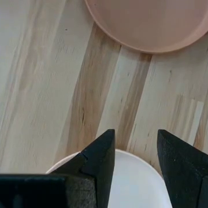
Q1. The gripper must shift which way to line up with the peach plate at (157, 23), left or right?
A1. Right

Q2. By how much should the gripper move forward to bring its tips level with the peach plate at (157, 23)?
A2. 18.4 centimetres

